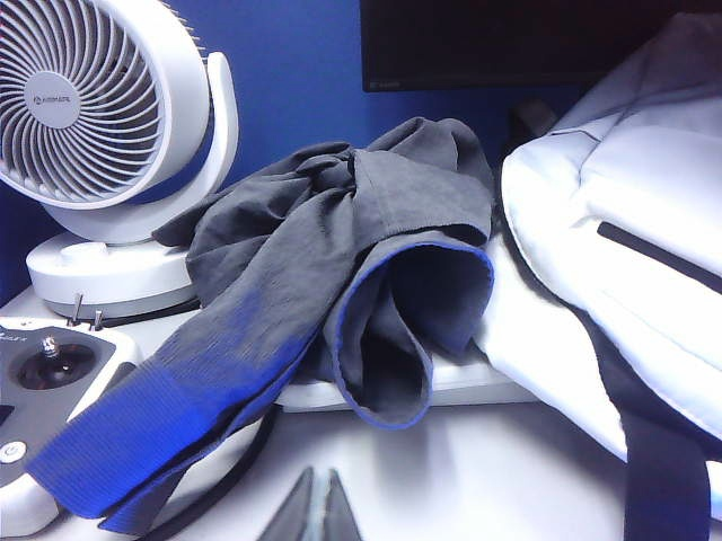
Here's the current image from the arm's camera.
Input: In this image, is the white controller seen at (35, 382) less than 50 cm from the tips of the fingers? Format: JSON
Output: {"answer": true}
